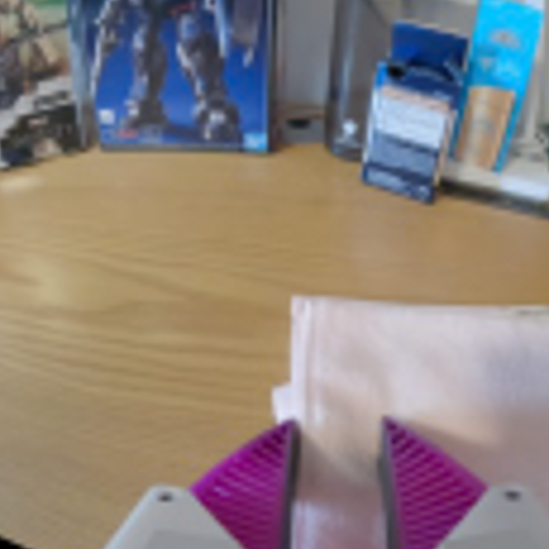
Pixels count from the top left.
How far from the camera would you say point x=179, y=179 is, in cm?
37.9 centimetres
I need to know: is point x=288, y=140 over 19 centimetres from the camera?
yep
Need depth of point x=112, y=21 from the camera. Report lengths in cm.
31.1 centimetres
